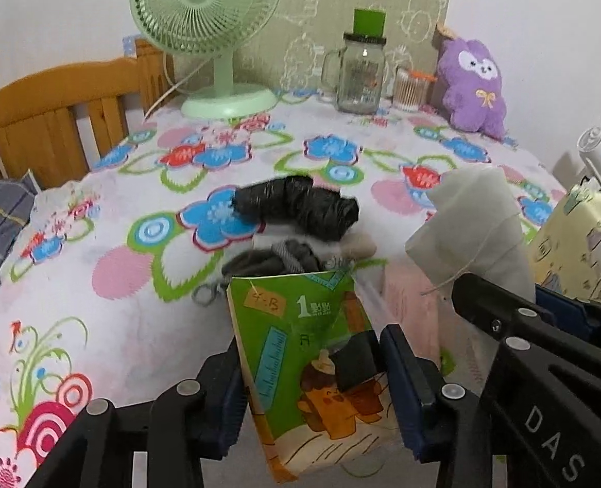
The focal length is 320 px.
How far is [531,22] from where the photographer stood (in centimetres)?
43.2

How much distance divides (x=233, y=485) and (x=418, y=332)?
5.52 inches

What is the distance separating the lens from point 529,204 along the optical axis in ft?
1.062

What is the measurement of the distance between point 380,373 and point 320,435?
3.2 cm

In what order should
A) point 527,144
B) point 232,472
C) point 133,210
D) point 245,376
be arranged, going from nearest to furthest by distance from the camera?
1. point 245,376
2. point 232,472
3. point 133,210
4. point 527,144

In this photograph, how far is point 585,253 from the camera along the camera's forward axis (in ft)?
0.466

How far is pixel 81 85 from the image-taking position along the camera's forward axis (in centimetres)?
53.3

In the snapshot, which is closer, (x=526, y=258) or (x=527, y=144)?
(x=526, y=258)

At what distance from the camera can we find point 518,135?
0.627 metres

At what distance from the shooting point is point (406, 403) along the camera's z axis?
0.250 feet

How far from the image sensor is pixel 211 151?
378mm

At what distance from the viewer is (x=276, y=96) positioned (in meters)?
0.541

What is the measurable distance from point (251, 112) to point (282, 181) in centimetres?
30.0

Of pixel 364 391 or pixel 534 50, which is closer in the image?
pixel 364 391

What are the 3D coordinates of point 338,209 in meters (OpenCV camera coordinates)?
(0.028, -0.026, 0.235)

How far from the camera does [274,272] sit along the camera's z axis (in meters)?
0.186

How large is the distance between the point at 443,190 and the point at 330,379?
0.306 ft

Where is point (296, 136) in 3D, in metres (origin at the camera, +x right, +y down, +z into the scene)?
(-0.007, -0.146, 0.415)

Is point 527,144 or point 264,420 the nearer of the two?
point 264,420

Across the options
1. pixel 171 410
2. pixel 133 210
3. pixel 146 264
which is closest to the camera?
pixel 171 410

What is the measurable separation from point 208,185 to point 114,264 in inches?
5.16

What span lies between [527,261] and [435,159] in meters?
0.321

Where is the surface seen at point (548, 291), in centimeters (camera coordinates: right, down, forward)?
(10.5, 2.0, 10.3)
